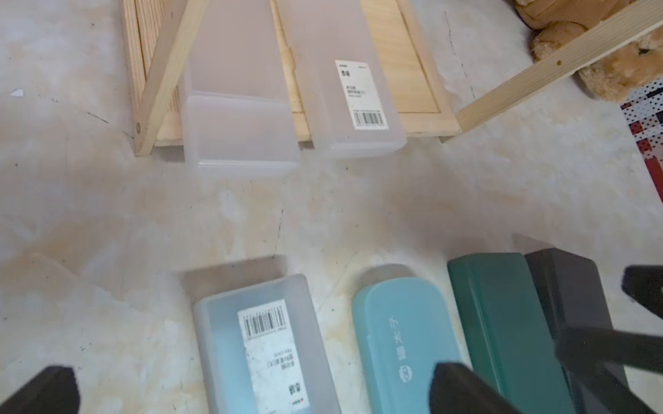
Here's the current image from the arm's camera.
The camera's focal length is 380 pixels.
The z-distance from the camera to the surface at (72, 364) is 0.184 m.
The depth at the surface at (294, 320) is 0.241 m.
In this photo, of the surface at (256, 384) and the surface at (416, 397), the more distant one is the surface at (416, 397).
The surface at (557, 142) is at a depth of 0.552 m.
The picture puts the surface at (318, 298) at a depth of 0.285 m.
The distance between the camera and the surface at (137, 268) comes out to 0.215 m.
